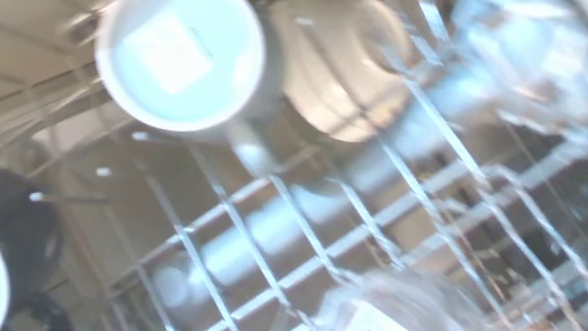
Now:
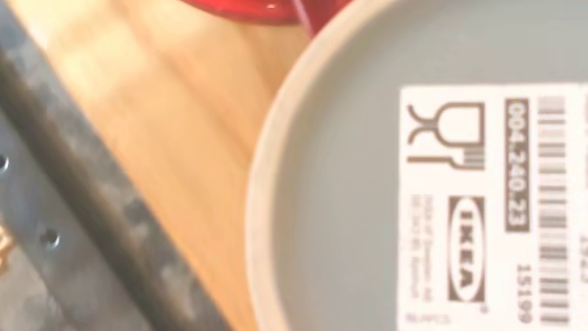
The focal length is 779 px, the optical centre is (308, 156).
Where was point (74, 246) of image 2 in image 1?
out of view
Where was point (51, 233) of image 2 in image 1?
out of view
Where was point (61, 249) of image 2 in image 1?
out of view
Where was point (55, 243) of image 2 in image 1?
out of view
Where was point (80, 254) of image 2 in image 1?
out of view
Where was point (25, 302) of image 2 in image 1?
out of view
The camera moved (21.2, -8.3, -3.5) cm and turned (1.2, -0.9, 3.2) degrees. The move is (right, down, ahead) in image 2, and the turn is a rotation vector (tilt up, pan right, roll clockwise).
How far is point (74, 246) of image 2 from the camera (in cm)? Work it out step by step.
Same point in image 1: out of view, so can't triangulate
Estimated depth ~ 26.1 cm
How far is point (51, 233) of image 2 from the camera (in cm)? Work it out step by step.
Same point in image 1: out of view, so can't triangulate
Estimated depth ~ 26.2 cm
